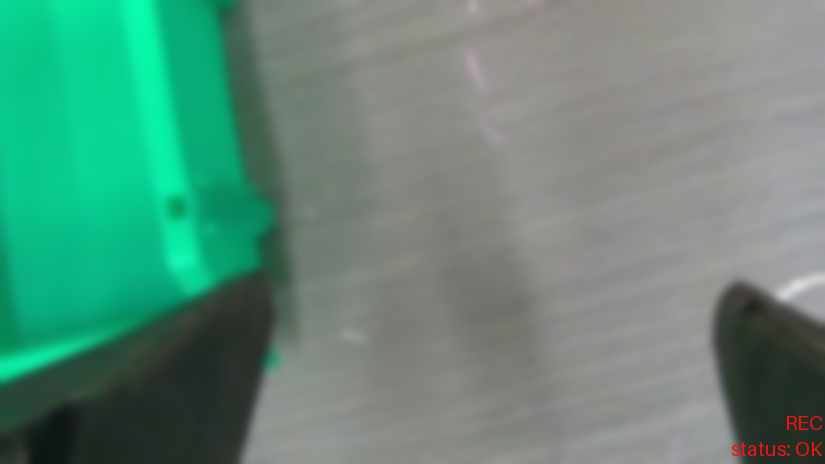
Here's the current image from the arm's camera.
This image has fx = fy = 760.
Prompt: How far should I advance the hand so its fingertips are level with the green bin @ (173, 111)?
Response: 3 in.

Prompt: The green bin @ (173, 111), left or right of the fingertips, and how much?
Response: Left by 4 in.

